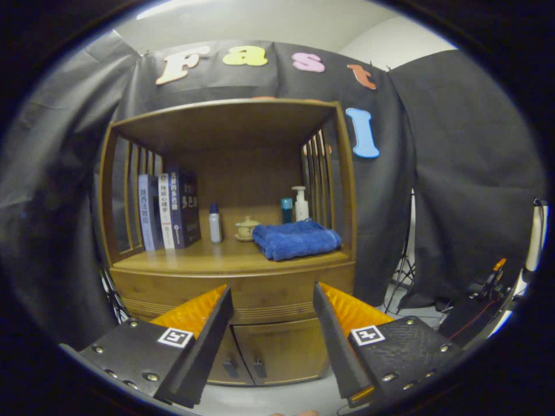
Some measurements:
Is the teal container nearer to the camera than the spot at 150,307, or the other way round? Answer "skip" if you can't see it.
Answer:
spot at 150,307
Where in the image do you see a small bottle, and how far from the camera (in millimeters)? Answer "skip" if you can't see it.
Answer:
214,223, 563 mm
